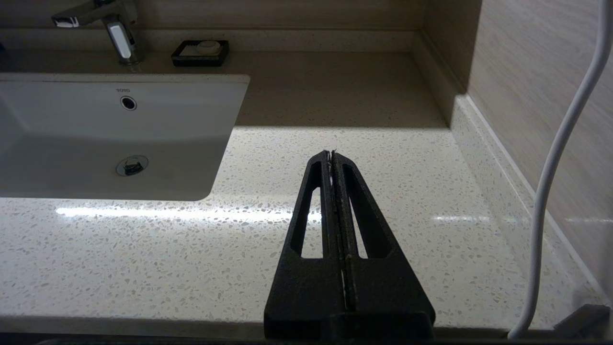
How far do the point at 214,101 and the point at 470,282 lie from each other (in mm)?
501

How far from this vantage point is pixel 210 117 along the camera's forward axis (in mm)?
598

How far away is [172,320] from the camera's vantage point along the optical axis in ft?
0.840

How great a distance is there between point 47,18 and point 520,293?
92.2 cm

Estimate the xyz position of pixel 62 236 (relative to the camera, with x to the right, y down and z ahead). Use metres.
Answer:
(-0.256, 0.066, 0.318)

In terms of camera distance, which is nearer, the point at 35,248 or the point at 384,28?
the point at 35,248

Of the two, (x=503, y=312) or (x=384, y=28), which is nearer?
(x=503, y=312)

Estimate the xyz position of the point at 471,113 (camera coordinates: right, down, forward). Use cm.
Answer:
(20.5, -7.6, 38.6)

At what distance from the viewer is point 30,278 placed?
0.943 feet

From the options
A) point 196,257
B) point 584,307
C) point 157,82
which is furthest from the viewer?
point 157,82

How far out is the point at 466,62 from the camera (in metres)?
0.415

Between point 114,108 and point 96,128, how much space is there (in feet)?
0.212

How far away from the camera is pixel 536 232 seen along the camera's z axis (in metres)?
0.217

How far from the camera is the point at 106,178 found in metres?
0.513

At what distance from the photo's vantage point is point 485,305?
0.259 m

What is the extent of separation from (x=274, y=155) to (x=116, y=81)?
1.251ft

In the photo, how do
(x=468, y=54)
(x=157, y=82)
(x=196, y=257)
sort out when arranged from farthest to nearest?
1. (x=157, y=82)
2. (x=468, y=54)
3. (x=196, y=257)

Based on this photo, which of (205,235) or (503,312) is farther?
(205,235)

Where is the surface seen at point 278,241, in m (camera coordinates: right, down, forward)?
(-0.029, 0.067, 0.304)

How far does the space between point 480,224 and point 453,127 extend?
0.152 m

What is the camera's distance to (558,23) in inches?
10.31

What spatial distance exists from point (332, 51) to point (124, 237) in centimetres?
49.0

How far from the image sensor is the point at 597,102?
22.8 cm
